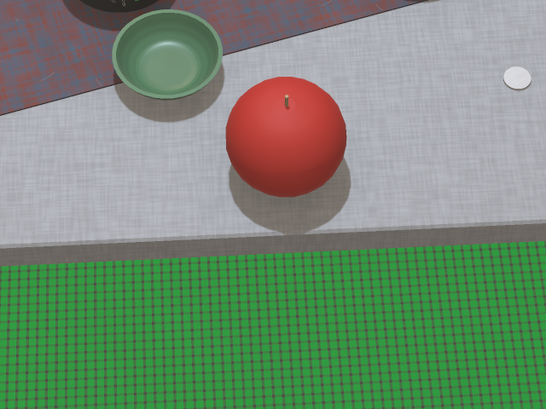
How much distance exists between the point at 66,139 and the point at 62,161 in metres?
0.019

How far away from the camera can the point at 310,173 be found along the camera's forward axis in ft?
3.972

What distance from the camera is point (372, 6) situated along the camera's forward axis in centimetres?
134.6

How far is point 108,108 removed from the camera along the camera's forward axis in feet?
4.259

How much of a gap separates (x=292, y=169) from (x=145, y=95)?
0.137 meters

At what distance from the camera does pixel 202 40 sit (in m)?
1.315

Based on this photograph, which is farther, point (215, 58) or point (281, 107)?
point (215, 58)

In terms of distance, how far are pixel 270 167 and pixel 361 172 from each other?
91 millimetres

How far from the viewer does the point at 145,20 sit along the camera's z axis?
1.315 metres

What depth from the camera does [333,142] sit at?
121.4cm

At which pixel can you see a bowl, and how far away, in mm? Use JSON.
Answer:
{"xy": [167, 54], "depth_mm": 1317}

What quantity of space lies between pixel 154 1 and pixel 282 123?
192 millimetres

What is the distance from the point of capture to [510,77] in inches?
51.63

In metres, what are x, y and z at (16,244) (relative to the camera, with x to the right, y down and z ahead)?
(-0.176, 0.027, 1.239)

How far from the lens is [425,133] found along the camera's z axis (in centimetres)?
128.8

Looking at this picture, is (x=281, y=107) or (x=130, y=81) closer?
(x=281, y=107)

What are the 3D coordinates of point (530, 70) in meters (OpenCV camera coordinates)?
(0.188, -0.098, 1.318)
